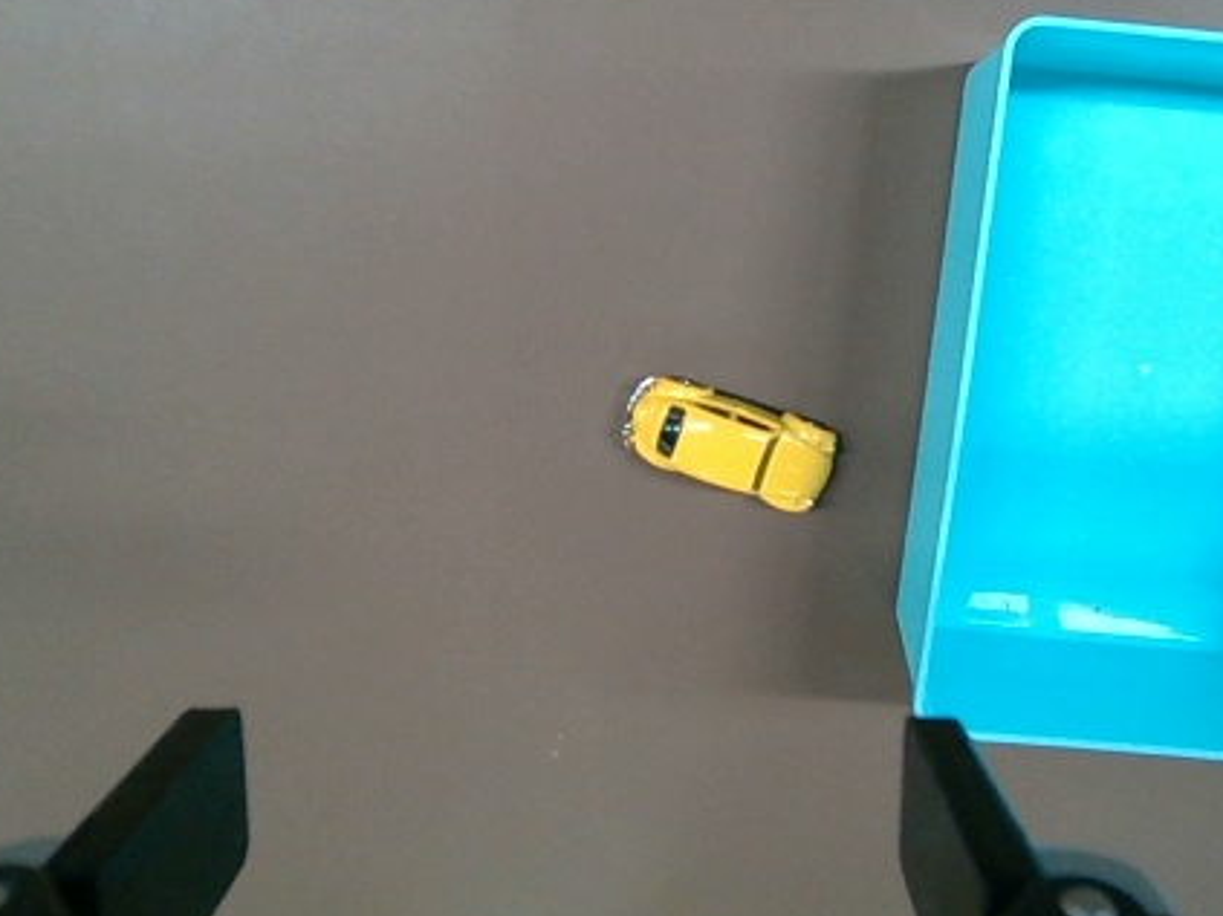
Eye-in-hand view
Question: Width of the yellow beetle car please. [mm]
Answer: about 45 millimetres

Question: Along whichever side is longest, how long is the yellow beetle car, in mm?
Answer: about 105 millimetres

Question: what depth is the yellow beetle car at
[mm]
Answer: about 558 millimetres

